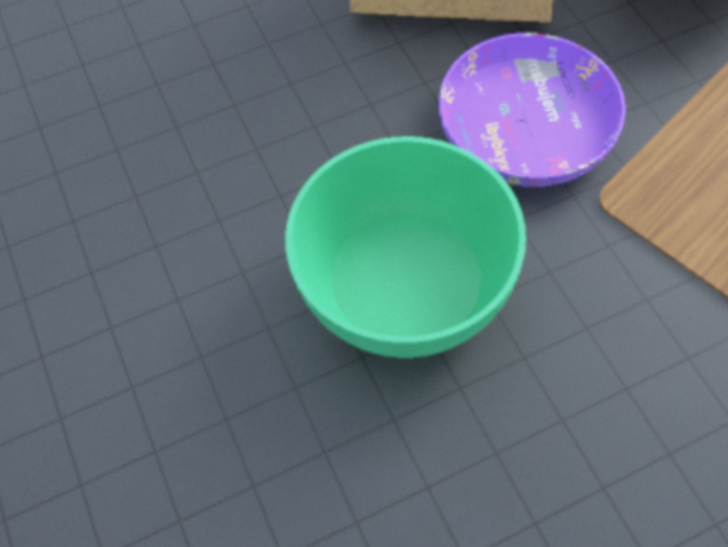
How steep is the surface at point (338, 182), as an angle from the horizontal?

about 82 degrees

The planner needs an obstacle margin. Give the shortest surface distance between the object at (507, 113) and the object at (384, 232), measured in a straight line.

about 0.017 metres

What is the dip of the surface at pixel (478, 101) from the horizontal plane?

about 0 degrees

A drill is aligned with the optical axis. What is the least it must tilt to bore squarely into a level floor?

about 29 degrees

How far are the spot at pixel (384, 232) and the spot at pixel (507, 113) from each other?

about 0.087 metres

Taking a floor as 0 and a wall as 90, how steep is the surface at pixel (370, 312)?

about 0 degrees

